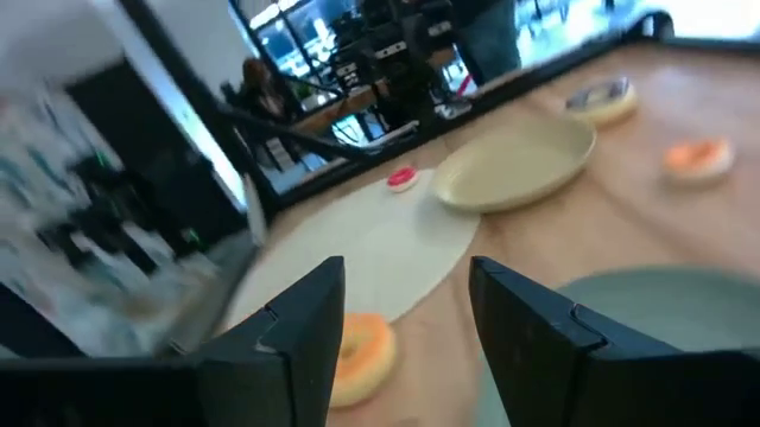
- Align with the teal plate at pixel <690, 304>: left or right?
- Should be right.
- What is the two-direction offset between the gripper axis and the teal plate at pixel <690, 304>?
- Move the gripper 0.179 meters to the right and 0.079 meters down.
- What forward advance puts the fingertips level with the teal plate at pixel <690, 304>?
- About 0.101 meters along the axis.
